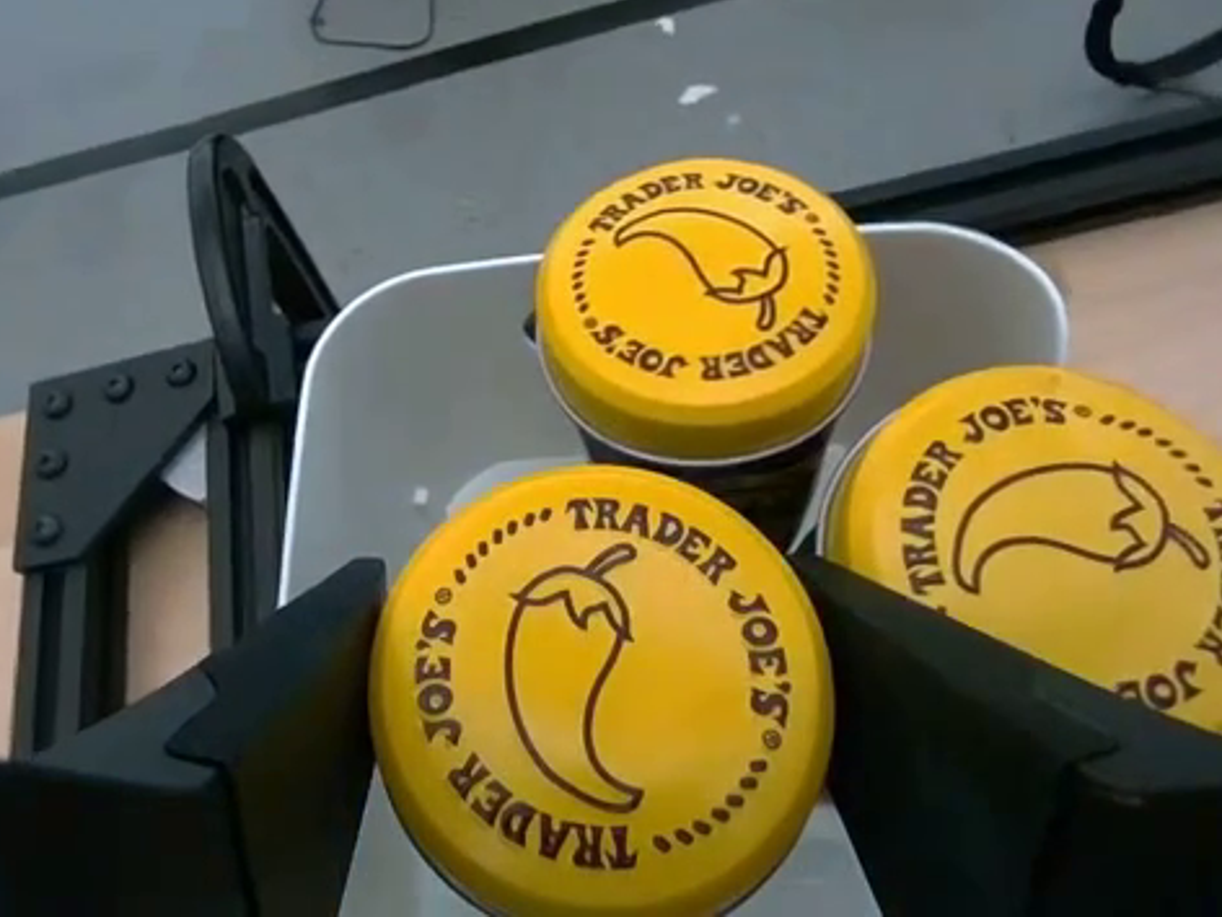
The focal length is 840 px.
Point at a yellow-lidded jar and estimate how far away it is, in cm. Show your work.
Pixel: (599, 672)
Opposite edges: (371, 690), (832, 690)
Apparent size = 832 - 371 = 461 px
Actual size: about 4.7 cm
Distance from the camera = focal length * actual size / apparent size = 840 * 4.7 / 461 = 8.6 cm
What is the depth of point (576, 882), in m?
0.077
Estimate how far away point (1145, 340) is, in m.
0.216
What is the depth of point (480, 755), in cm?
8.2
